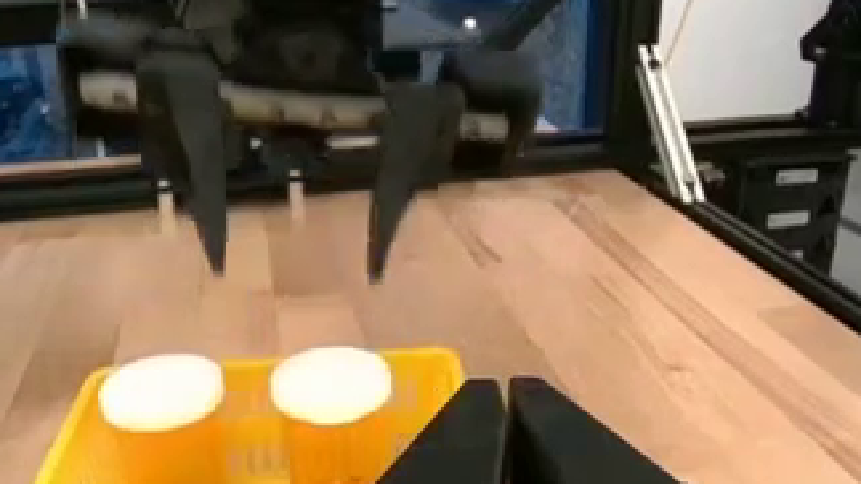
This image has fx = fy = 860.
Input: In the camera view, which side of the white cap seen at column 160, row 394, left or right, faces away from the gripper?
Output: Left
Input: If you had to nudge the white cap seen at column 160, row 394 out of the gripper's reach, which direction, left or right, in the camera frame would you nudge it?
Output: Left
